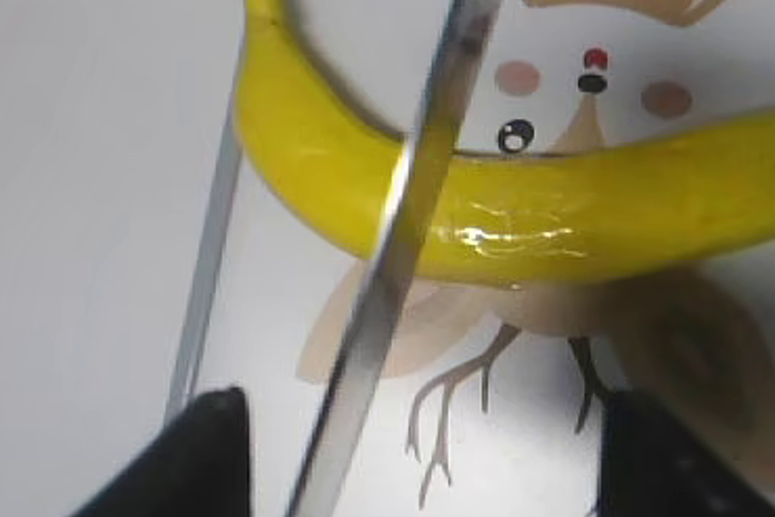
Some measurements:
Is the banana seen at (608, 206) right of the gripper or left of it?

Confirmed: right.

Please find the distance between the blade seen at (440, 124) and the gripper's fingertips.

About 18.6cm.

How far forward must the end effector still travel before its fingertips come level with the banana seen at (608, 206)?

The banana seen at (608, 206): 13.7cm.

